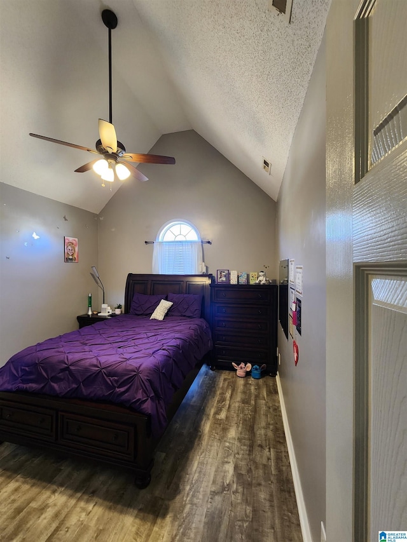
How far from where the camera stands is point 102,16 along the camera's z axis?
6.76ft

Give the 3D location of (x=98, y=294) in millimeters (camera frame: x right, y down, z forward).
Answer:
(-2114, 473, 4484)

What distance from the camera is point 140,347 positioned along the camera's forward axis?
210cm

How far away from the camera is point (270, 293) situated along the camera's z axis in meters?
3.22

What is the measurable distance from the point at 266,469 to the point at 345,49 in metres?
2.29

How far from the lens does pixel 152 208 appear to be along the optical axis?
165 inches

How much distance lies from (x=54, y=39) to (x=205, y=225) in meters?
2.72

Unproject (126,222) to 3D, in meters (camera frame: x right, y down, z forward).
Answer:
(-1.50, -0.94, 4.33)

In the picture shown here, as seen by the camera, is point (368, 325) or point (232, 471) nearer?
point (368, 325)

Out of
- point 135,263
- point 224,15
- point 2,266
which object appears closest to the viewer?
point 224,15

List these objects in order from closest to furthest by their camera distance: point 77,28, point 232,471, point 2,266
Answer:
point 232,471 → point 77,28 → point 2,266

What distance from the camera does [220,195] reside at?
3887mm

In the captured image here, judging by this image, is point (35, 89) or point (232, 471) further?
point (35, 89)

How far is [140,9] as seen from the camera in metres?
1.84

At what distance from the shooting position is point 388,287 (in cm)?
34

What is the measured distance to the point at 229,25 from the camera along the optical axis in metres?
1.24

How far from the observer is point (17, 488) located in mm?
1521

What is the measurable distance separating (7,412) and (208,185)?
12.4 feet

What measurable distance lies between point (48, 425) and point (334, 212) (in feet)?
7.62

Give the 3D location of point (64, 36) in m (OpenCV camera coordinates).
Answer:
(-1.31, -2.22, 2.11)

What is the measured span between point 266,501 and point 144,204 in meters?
4.20

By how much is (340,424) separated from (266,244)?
11.2 ft

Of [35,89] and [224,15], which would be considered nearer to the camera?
[224,15]
